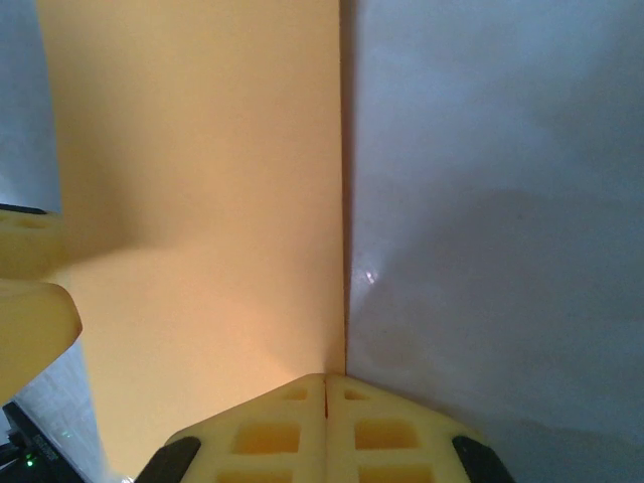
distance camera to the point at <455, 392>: 7.2 centimeters
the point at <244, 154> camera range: 8.1 centimeters
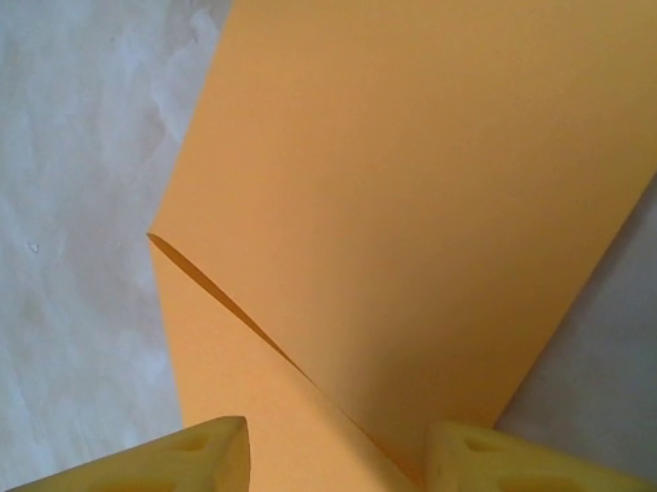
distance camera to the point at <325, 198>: 11.1 centimeters
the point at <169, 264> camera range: 14.0 centimeters
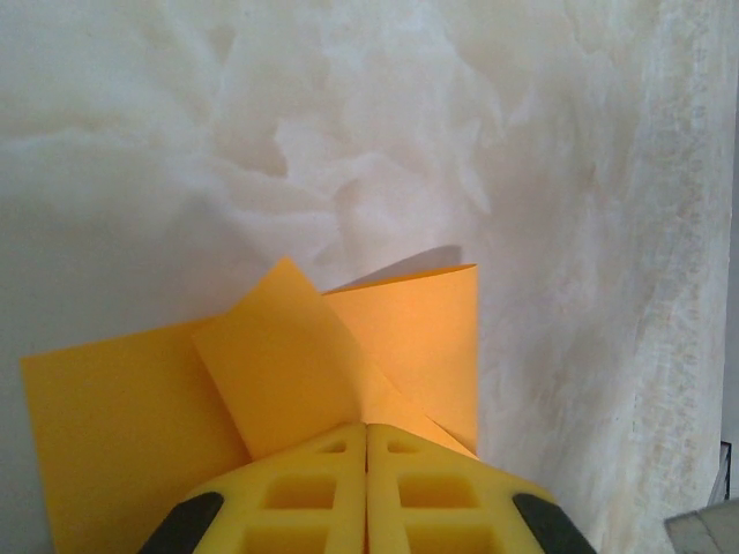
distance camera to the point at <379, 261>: 10.0 centimeters
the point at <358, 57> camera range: 9.2 centimeters
